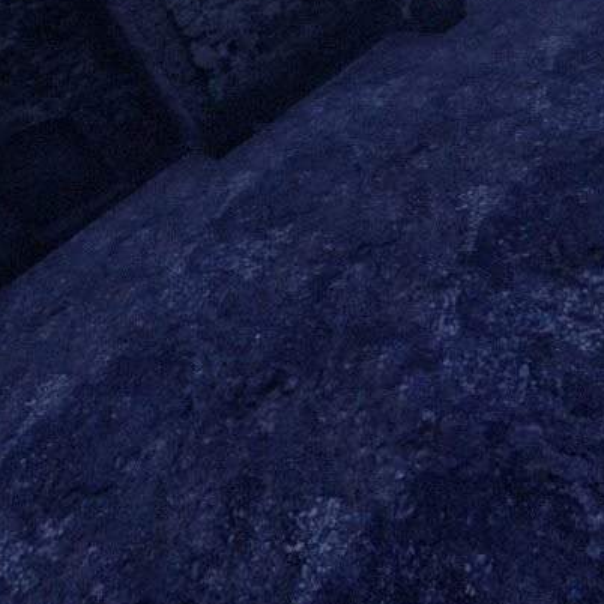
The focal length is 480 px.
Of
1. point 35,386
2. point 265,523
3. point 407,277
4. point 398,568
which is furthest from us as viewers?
point 35,386

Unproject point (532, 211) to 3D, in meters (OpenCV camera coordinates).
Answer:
(2.20, -0.87, 4.25)

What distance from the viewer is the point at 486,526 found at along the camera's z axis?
9.41 feet

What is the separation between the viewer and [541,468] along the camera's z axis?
292 centimetres

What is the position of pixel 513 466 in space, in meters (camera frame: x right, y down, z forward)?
(1.36, 1.05, 3.00)

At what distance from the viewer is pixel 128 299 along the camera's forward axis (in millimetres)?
5806

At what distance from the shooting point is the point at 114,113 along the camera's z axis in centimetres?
695

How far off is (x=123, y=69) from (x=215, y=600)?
6417 millimetres

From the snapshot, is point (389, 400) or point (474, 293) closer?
point (389, 400)

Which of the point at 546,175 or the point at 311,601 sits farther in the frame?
the point at 546,175

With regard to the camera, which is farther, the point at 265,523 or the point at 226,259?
the point at 226,259

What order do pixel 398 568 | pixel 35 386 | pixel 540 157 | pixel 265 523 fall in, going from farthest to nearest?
pixel 35 386 > pixel 540 157 > pixel 265 523 > pixel 398 568

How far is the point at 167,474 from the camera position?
4069 mm

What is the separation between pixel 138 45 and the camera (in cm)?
632

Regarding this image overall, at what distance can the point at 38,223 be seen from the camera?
7352mm

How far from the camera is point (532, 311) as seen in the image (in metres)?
3.61

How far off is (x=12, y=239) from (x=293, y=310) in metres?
4.38

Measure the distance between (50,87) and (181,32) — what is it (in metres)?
1.77

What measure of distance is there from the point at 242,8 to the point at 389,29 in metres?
2.95

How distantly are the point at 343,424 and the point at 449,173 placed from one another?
3.02m

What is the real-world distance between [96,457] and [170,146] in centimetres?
487

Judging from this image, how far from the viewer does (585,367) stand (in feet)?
10.4

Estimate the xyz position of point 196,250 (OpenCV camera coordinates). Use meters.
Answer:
(-1.22, -0.64, 5.95)
